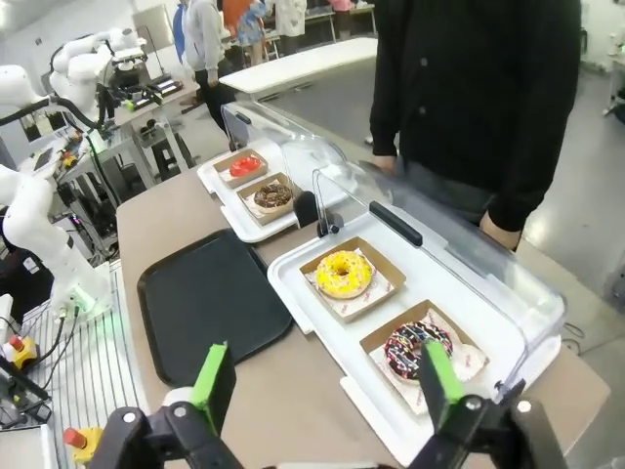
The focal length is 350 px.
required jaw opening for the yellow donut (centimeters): 9.2
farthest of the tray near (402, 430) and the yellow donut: yellow donut
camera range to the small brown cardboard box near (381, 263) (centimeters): 60.2
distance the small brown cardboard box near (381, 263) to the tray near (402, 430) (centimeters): 28.8
